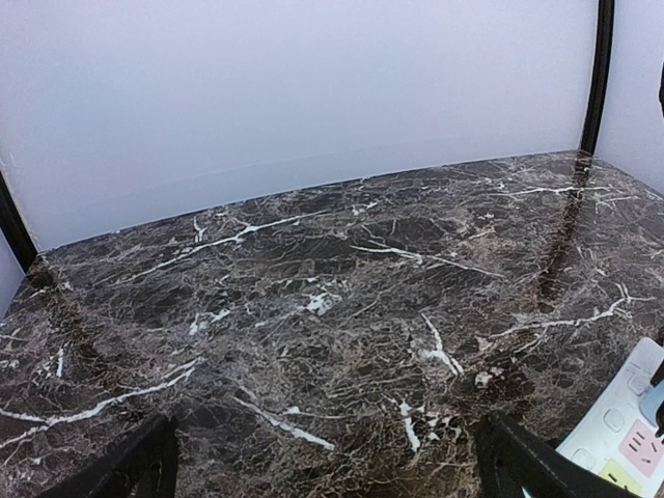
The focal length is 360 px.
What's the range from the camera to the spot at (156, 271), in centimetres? About 38.5 centimetres.
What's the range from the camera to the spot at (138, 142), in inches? 17.6 inches, roughly.
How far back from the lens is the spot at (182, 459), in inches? Around 8.1 inches.
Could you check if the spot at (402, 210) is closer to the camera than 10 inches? No
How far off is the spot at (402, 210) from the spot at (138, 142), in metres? Roughly 0.381 metres in a straight line.
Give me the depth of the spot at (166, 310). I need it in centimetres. Maybe 33.0 centimetres.
